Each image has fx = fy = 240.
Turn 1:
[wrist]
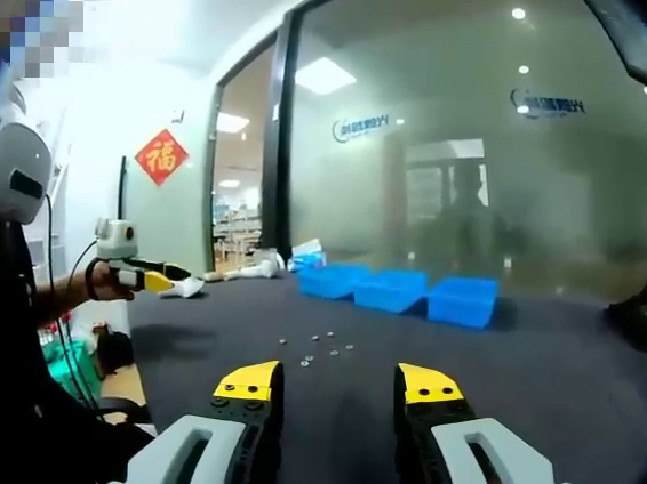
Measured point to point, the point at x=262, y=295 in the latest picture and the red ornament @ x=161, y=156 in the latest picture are 1570 millimeters apart.
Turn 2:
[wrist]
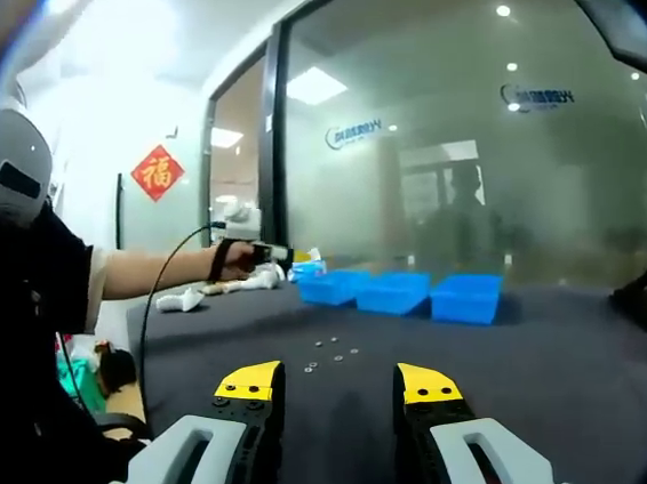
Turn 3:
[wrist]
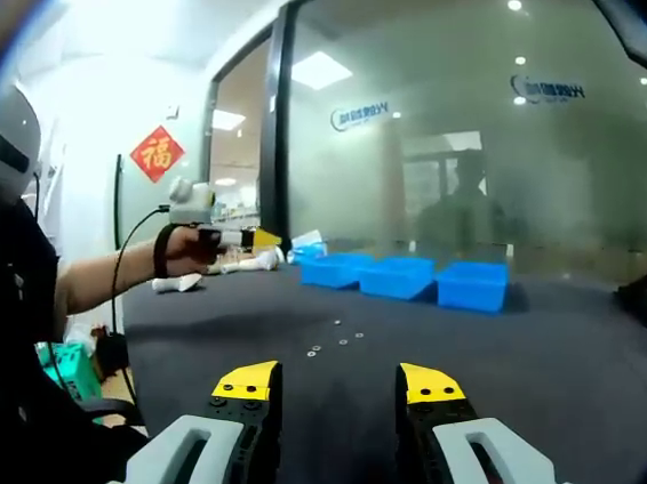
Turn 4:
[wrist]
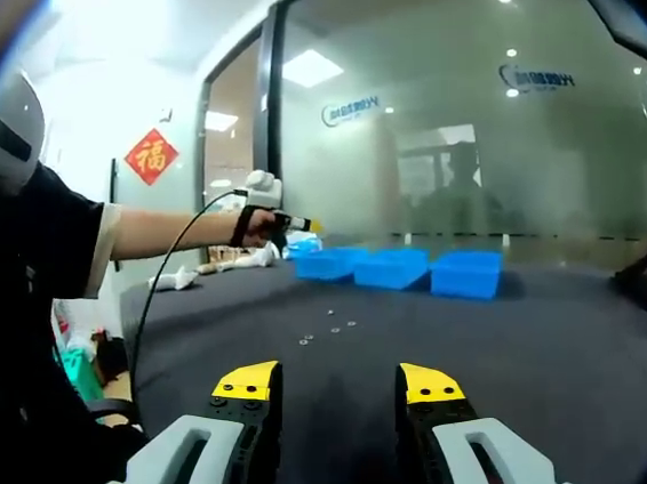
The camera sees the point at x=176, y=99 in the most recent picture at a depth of 1445 millimeters.
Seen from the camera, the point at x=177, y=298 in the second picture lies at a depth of 525 millimeters.
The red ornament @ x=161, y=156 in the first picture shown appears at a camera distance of 1435 millimeters.
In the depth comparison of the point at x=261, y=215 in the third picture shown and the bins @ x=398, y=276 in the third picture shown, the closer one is the bins @ x=398, y=276 in the third picture shown.
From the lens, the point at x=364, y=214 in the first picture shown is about 813 millimeters away.
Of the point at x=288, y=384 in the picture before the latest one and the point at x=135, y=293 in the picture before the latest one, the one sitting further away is the point at x=135, y=293 in the picture before the latest one.
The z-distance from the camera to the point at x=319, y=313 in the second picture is 481 millimeters.
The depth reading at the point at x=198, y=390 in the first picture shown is 195 millimeters.
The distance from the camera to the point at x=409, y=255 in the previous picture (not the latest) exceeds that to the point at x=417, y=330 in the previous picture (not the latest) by 416 millimeters.
